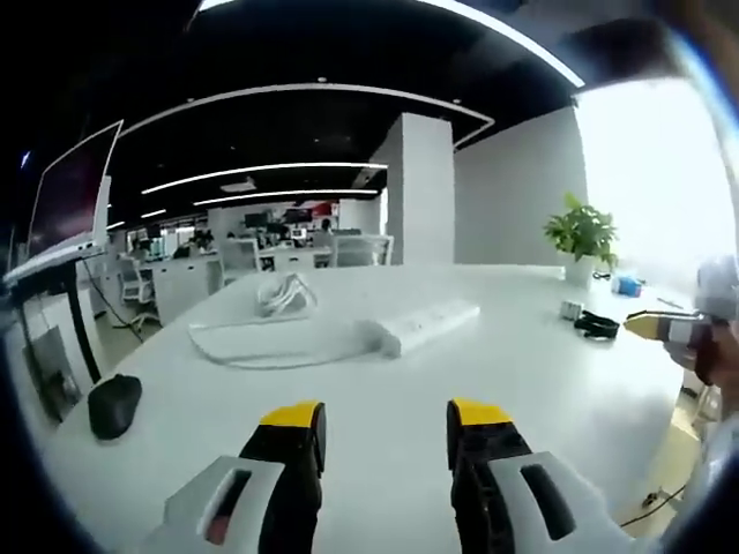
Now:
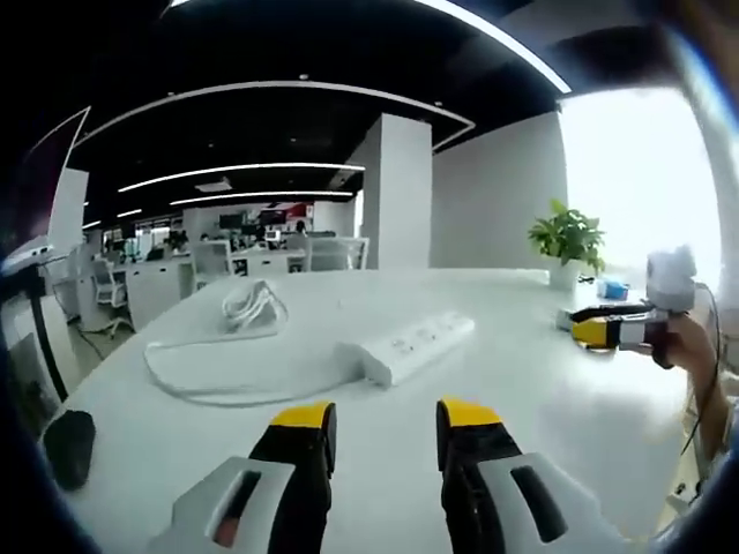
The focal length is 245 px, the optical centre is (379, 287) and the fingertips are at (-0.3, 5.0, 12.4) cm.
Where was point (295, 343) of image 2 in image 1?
[323, 324]
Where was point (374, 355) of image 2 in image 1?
[390, 332]
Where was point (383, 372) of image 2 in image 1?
[395, 345]
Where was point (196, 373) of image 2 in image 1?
[236, 346]
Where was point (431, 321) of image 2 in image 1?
[442, 307]
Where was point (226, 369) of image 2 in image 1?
[263, 343]
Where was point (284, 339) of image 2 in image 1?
[314, 321]
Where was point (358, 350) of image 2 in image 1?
[376, 326]
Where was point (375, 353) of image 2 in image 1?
[391, 330]
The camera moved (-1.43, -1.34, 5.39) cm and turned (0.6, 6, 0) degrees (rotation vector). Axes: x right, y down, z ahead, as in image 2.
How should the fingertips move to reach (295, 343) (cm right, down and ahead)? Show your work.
Same point in image 1: (323, 324)
Lens distortion: too large to triangulate
Depth by eye ≈ 30.1 cm
Right of the camera ≈ -11.0 cm
Down from the camera ≈ 7.4 cm
From the fingertips = (right, down, depth) - fingertips = (-11.0, 7.4, 30.1) - (-0.3, 5.0, 12.4) = (-10.7, 2.4, 17.7) cm
Would closing now pinch that exact spot? no
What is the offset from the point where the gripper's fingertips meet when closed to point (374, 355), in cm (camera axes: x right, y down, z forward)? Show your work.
Same point in image 1: (390, 332)
Lens distortion: too large to triangulate
Depth by eye ≈ 24.0 cm
Right of the camera ≈ -0.5 cm
Down from the camera ≈ 6.9 cm
From the fingertips = (right, down, depth) - fingertips = (-0.5, 6.9, 24.0) - (-0.3, 5.0, 12.4) = (-0.2, 1.9, 11.6) cm
Would closing now pinch that exact spot? no
